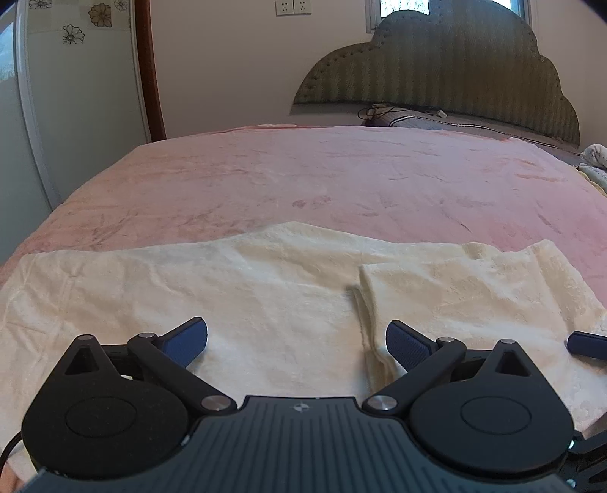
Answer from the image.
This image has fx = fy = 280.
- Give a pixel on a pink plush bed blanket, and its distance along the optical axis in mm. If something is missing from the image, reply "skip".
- [303, 177], 402 millimeters
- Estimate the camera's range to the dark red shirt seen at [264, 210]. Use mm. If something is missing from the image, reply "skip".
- skip
